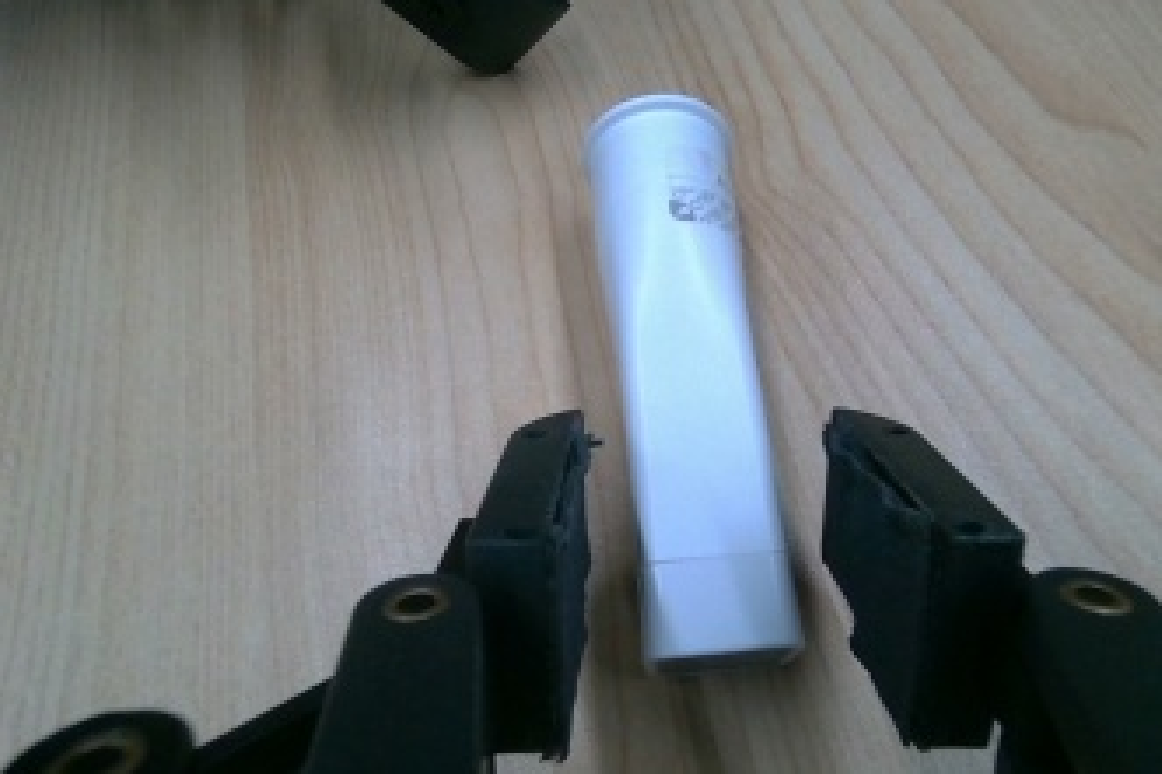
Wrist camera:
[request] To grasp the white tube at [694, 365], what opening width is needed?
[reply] 1.9 centimeters
